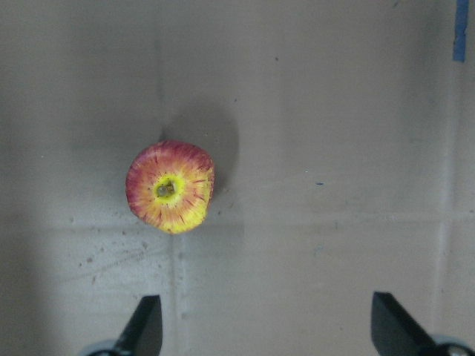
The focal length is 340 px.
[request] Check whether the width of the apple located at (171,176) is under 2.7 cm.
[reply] No
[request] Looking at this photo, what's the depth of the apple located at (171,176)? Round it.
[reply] 24 cm
